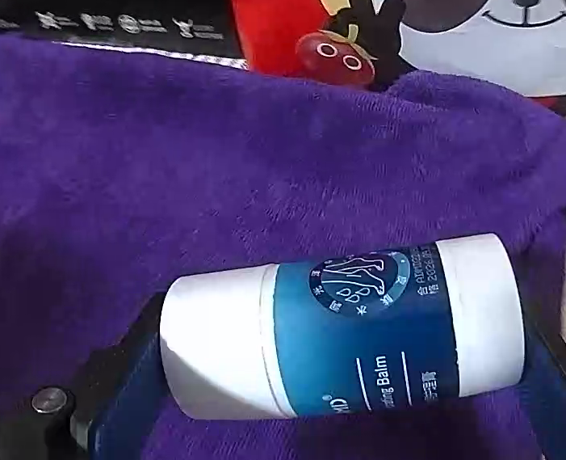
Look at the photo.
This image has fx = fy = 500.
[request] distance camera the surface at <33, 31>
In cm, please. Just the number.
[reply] 26.1
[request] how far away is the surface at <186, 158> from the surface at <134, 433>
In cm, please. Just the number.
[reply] 13.1
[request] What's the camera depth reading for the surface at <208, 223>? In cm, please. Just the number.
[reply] 18.7
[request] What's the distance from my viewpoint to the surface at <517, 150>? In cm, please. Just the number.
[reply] 13.7
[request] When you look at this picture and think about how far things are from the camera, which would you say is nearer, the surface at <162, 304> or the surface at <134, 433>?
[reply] surface at <134, 433>
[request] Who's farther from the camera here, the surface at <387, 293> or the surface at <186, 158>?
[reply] surface at <186, 158>
